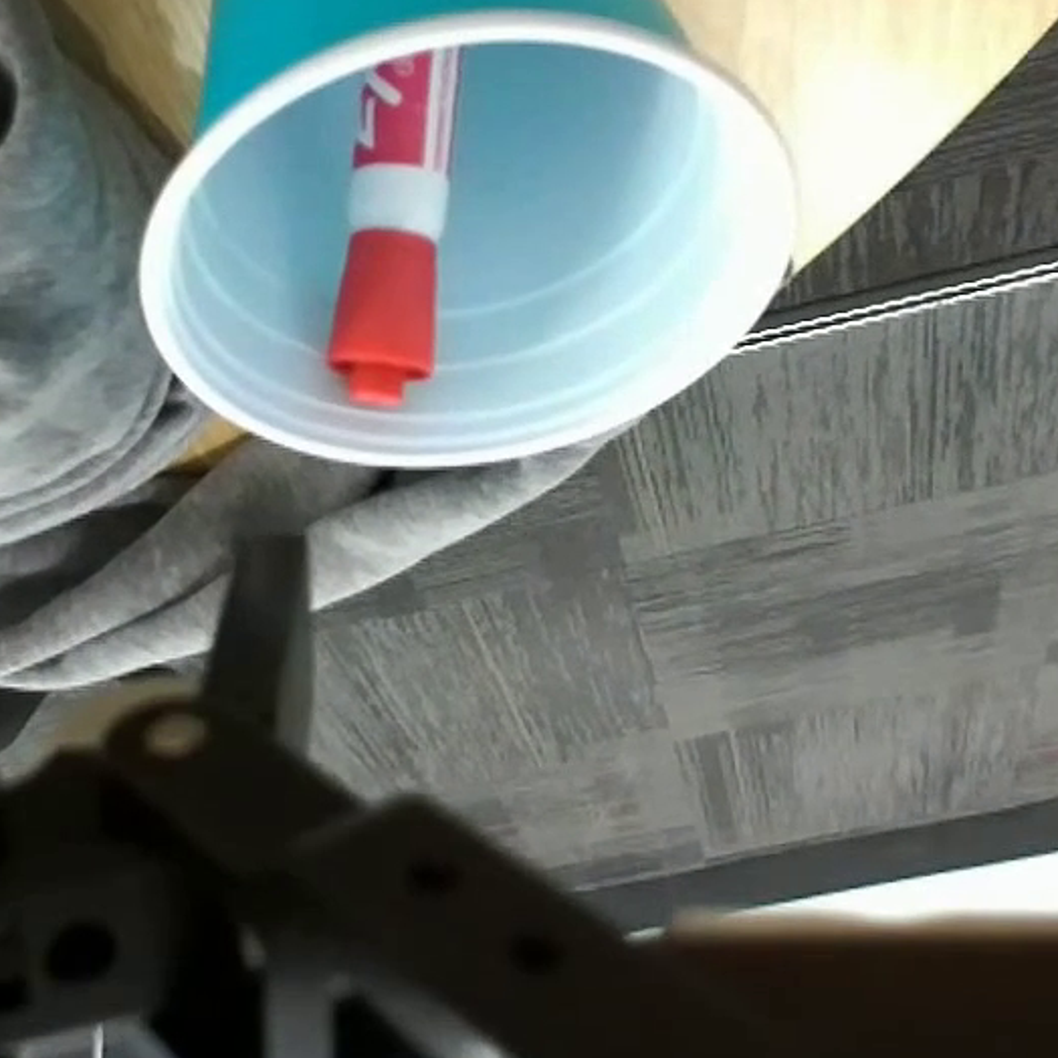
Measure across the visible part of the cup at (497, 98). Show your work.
Physical span: about 8.2 cm
Endpoints: (211, 36), (787, 161)
Apparent span = sqrt((787 - 211)^2 + (161 - 36)^2) = 589 px
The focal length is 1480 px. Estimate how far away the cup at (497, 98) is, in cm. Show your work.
Distance from the camera = focal length * physical span / apparent span = 1480 * 8.2 / 589 = 20.6 cm
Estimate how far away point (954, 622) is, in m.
2.235
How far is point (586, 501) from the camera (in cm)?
186.1
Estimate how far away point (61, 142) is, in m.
0.236
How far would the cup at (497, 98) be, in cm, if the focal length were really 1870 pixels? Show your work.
Distance from the camera = focal length * physical span / apparent span = 1870 * 8.2 / 589 = 26.0 cm
